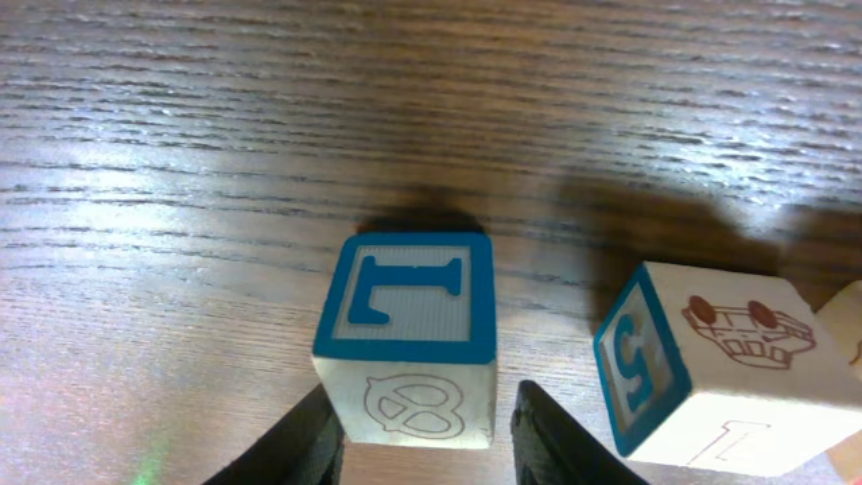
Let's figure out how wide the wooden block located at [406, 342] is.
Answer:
3.0 centimetres.
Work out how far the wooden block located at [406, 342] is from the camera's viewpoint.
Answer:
7.2 centimetres.
